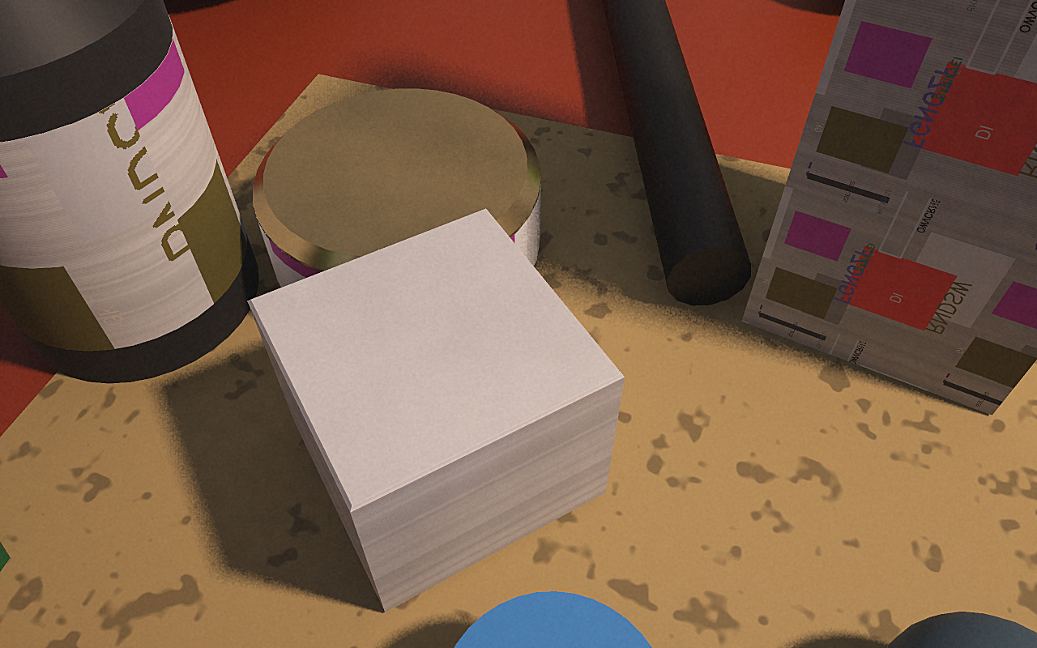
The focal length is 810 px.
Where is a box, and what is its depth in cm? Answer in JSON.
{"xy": [442, 399], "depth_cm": 16.4}
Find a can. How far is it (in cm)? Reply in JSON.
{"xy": [391, 178], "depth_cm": 23.3}
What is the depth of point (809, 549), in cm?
19.7
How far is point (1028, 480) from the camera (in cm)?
20.9
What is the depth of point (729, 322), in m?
0.244
